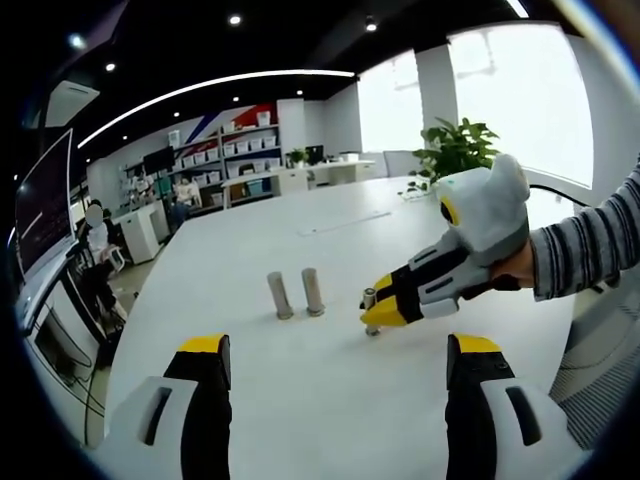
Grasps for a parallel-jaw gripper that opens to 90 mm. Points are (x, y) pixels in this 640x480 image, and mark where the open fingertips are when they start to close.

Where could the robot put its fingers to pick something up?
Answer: [[265, 299], [294, 291]]

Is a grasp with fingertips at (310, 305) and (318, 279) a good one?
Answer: Yes

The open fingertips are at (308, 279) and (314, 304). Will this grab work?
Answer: Yes

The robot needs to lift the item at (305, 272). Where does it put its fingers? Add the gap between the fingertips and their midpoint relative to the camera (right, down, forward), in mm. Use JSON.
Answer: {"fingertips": [[298, 289], [326, 292]], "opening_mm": 39, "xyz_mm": [-27, 60, 268]}

